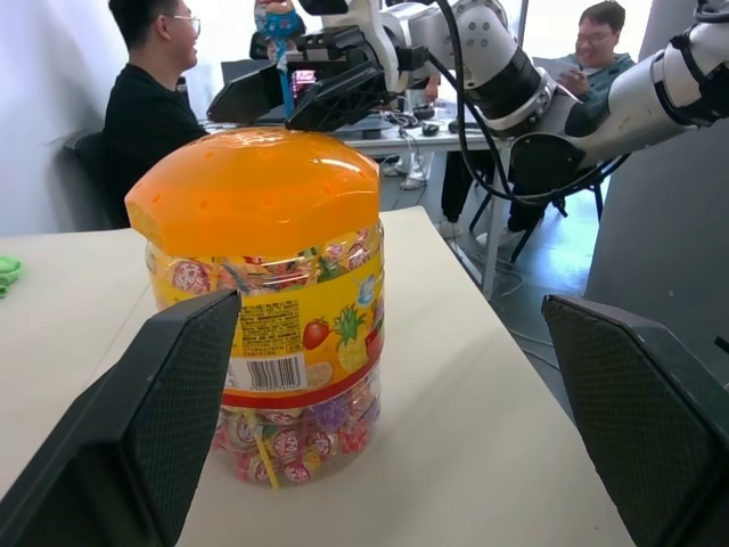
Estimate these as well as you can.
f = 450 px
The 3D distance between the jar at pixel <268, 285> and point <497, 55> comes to 273 millimeters.
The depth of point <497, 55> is 352 millimeters.
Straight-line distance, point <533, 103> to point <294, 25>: 222 millimeters.
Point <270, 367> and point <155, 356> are 174 millimeters apart.
